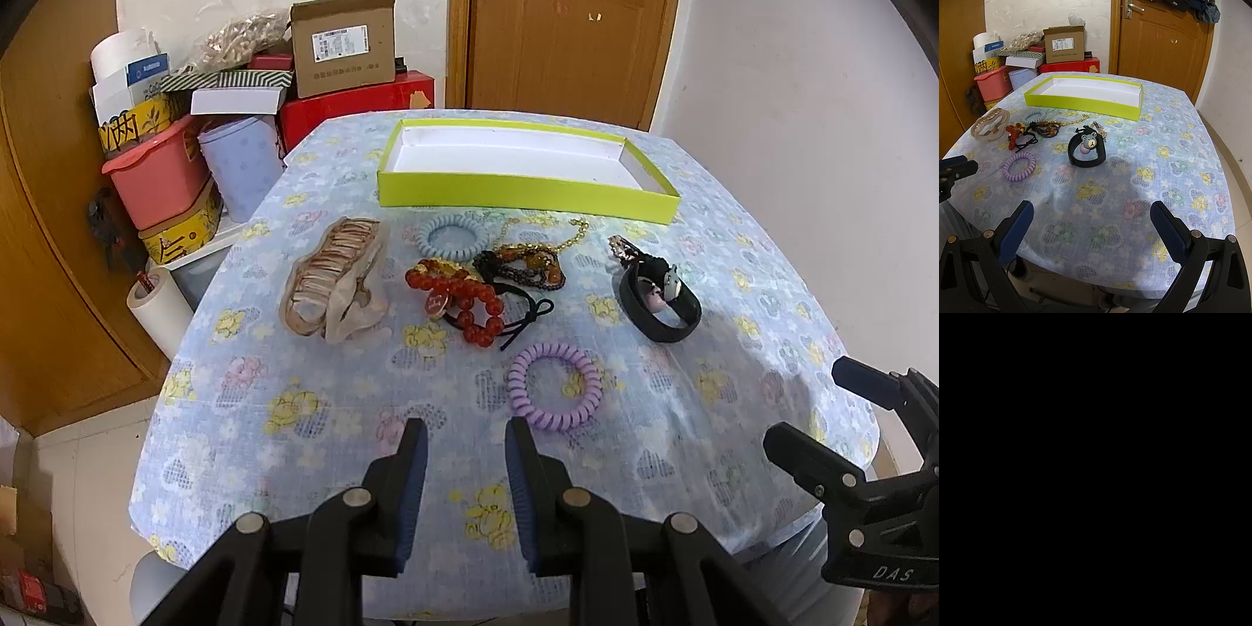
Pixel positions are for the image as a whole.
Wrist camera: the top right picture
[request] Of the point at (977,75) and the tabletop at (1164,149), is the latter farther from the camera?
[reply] no
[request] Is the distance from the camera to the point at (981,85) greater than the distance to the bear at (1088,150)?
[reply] yes
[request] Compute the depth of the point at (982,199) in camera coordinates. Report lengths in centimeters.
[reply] 16.0 cm
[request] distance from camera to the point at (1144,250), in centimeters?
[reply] 13.2 cm
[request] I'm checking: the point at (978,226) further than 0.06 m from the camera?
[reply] yes
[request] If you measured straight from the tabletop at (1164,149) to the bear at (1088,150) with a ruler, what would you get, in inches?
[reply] 5.1 in
